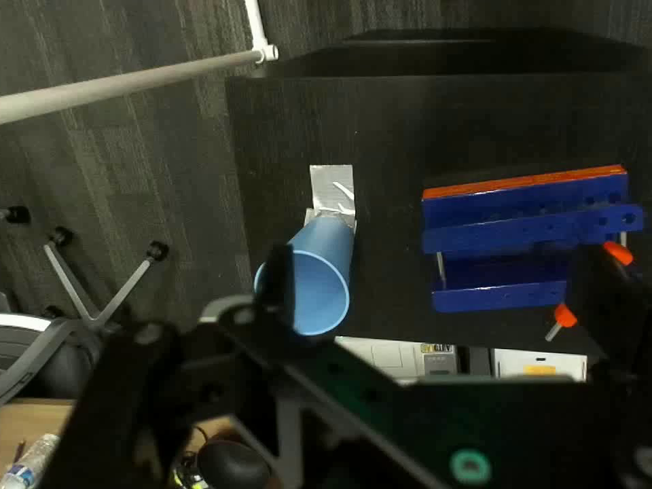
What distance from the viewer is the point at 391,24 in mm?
1262

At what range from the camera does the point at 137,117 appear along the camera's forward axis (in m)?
1.56

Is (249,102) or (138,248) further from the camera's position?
(138,248)

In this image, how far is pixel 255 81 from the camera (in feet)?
1.79

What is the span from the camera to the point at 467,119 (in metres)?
0.50

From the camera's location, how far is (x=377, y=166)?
544 mm

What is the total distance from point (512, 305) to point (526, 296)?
0.02m

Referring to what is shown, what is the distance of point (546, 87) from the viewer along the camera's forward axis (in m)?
0.47

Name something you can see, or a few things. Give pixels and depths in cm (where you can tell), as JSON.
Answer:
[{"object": "light blue cup", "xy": [322, 281]}, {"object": "white pole", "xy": [91, 87]}, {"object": "black cabinet", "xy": [498, 122], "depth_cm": 49.4}]

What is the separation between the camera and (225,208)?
1606mm

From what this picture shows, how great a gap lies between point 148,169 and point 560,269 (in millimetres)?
1410

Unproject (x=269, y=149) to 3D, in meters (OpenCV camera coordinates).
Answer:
(-0.064, -0.109, 0.571)

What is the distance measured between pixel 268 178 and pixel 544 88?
0.31 m

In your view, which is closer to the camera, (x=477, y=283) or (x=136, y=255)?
(x=477, y=283)

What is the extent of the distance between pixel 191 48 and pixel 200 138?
0.26 metres

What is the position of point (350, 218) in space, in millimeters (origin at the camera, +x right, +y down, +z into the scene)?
(29, -30, 575)

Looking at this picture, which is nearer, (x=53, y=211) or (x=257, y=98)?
(x=257, y=98)

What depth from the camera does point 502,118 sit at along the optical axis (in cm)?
49.2
